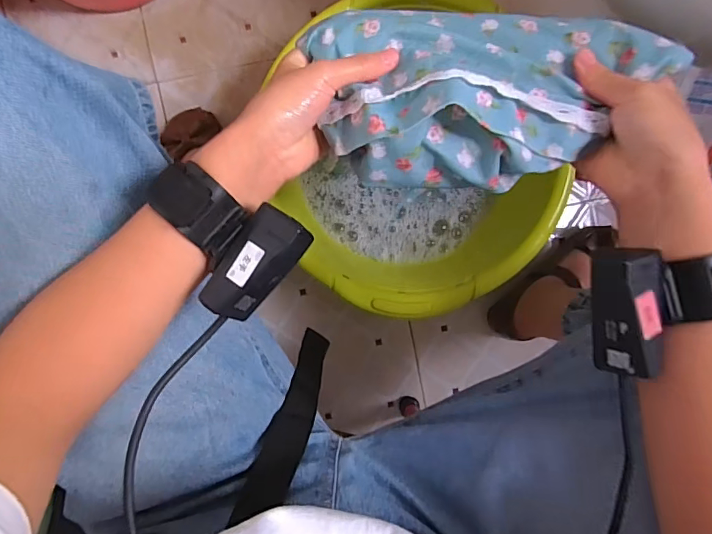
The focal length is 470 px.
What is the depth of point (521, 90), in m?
0.27
